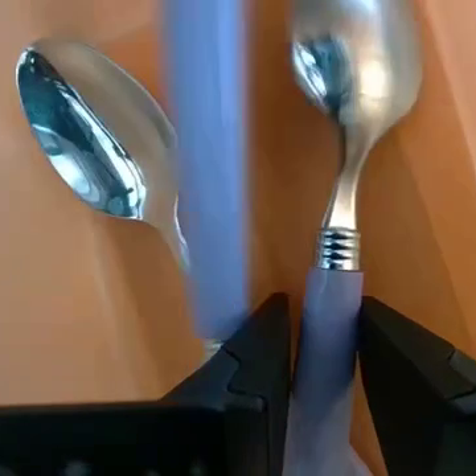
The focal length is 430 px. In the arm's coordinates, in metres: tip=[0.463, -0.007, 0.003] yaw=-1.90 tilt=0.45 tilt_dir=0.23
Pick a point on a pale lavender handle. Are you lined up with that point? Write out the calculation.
Pale lavender handle: pixel (317, 455)
Spot straight below the gripper: (334, 309)
Offset right in the image ≈ -0.003 m
Offset up in the image ≈ -0.033 m
Image right, in the arm's axes = (cos(yaw), sin(yaw)) = (cos(-1.90), sin(-1.90)) = (-0.323, -0.946)
Image up, in the arm's axes = (-sin(yaw), cos(yaw)) = (0.946, -0.323)
Move = offset right × image right + offset up × image up = -0.003 × (-0.323, -0.946) + (-0.033) × (0.946, -0.323) = (-0.030, 0.013) m
New position = tip + move = (0.463, -0.007) + (-0.030, 0.013) = (0.433, 0.006) m
Distance to move = √((-0.030)² + 0.013²) = 0.033 m
Lined up (within 0.02 m)? 0.033 ≥ 0.02, so no
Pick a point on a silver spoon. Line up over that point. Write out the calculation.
Silver spoon: pixel (356, 39)
Spot straight below the gripper: (334, 309)
Offset right in the image ≈ 0.007 m
Offset up in the image ≈ 0.060 m
Image right, in the arm's axes = (cos(yaw), sin(yaw)) = (cos(-1.90), sin(-1.90)) = (-0.323, -0.946)
Image up, in the arm's axes = (-sin(yaw), cos(yaw)) = (0.946, -0.323)
Move = offset right × image right + offset up × image up = 0.007 × (-0.323, -0.946) + 0.060 × (0.946, -0.323) = (0.054, -0.026) m
New position = tip + move = (0.463, -0.007) + (0.054, -0.026) = (0.517, -0.033) m
Distance to move = √(0.054² + (-0.026)²) = 0.060 m
Lined up before moving (within 0.02 m)? 0.060 ≥ 0.02, so no
